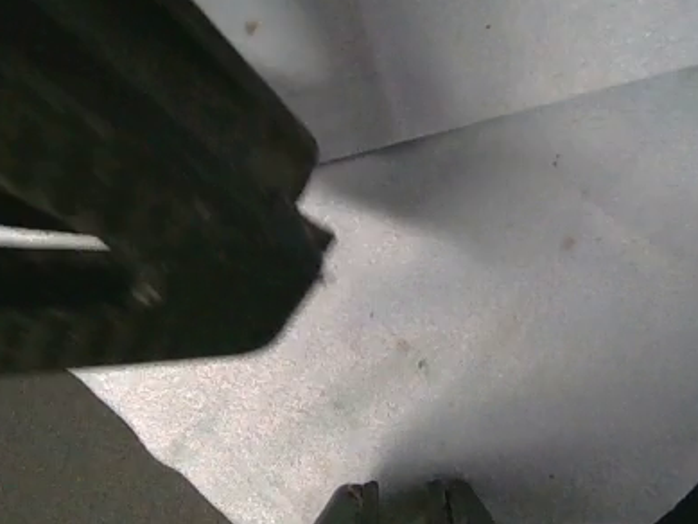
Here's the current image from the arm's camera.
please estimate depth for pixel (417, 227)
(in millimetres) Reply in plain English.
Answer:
The depth of pixel (417, 227) is 96 millimetres.
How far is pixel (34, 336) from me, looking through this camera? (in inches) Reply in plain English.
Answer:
Along the camera's viewing axis, pixel (34, 336) is 2.4 inches out.
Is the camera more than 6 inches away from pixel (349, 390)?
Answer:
No.
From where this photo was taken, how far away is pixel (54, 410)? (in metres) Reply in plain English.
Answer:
The distance between the lens and pixel (54, 410) is 0.127 metres.
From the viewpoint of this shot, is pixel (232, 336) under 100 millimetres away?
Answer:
Yes.
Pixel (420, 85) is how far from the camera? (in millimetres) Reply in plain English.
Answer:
Pixel (420, 85) lies at roughly 94 millimetres from the camera.
